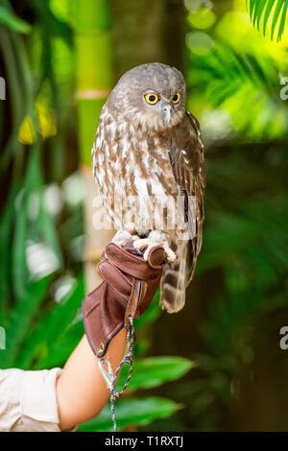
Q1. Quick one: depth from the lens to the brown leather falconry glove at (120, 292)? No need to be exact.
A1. 128 centimetres

